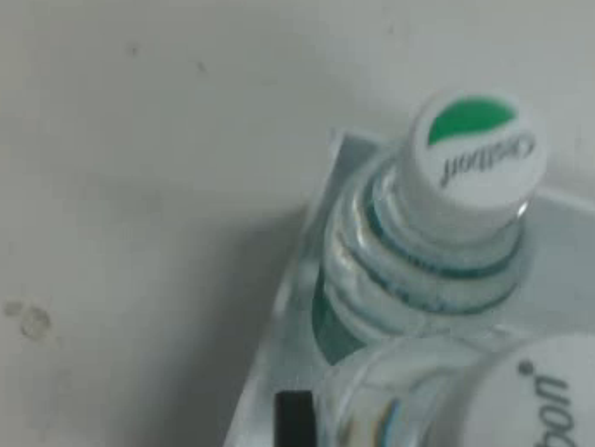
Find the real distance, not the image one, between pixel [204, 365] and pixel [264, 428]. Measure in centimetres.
approx 3.6 centimetres
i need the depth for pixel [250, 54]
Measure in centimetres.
It's roughly 45.4 centimetres from the lens.
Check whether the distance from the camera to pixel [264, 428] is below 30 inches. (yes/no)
yes
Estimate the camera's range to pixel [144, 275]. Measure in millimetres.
Depth: 421 millimetres.
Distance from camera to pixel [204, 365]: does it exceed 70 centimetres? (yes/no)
no
